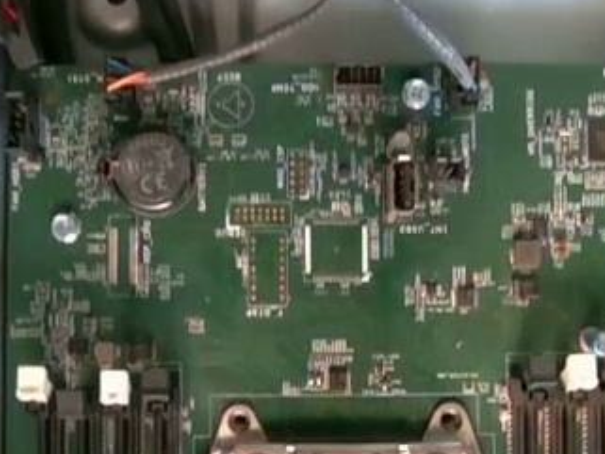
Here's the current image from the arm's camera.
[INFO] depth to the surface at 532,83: 204 millimetres
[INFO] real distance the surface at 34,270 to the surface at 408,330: 101 millimetres
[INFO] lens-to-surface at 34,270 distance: 199 millimetres
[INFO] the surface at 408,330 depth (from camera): 197 millimetres
